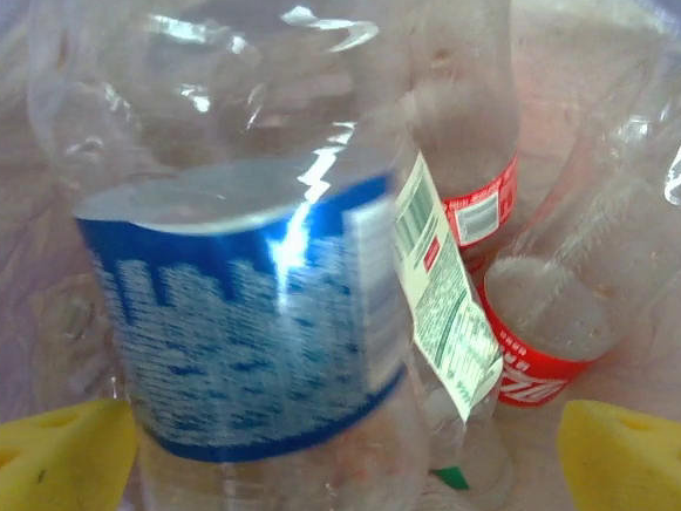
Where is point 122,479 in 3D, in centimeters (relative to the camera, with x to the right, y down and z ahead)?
(-4.3, 4.5, 9.1)

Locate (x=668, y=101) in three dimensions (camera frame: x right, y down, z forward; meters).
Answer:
(0.122, -0.057, 0.169)

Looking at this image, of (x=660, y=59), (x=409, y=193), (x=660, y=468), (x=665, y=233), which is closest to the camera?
(x=660, y=468)

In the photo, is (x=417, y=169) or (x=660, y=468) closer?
(x=660, y=468)

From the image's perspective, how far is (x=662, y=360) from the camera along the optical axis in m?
0.217

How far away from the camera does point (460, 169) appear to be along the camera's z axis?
0.197 metres

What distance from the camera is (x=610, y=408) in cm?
8.5

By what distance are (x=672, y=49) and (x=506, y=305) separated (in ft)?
0.372

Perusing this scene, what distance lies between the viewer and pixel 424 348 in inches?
6.01

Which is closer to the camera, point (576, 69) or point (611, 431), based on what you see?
point (611, 431)

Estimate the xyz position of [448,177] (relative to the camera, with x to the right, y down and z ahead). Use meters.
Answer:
(0.047, -0.034, 0.199)

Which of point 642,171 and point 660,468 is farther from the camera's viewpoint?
point 642,171

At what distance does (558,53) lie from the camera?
0.580ft

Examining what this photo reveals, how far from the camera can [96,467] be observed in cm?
8.2

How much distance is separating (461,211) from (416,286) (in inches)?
2.62

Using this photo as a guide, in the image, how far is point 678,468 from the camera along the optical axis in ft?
0.211

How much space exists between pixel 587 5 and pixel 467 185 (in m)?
0.077

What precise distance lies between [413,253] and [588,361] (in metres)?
0.111

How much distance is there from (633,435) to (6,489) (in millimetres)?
92

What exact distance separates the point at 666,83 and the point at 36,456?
0.214 m

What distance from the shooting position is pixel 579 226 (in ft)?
0.653

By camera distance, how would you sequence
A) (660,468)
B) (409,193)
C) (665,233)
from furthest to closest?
1. (665,233)
2. (409,193)
3. (660,468)

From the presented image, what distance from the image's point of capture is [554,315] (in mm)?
201
